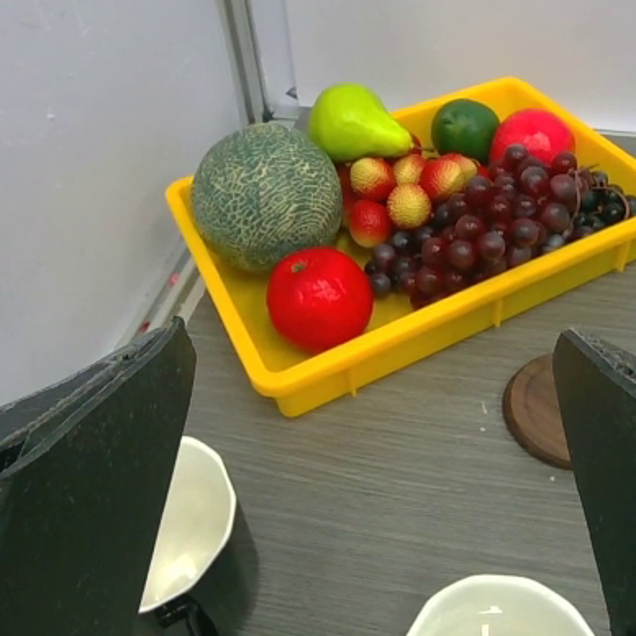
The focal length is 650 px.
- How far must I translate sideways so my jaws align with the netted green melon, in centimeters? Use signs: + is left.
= 8.7
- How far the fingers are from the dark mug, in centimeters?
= 20.0
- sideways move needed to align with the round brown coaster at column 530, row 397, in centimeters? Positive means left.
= -10.0
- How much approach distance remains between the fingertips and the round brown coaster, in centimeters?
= 13.3
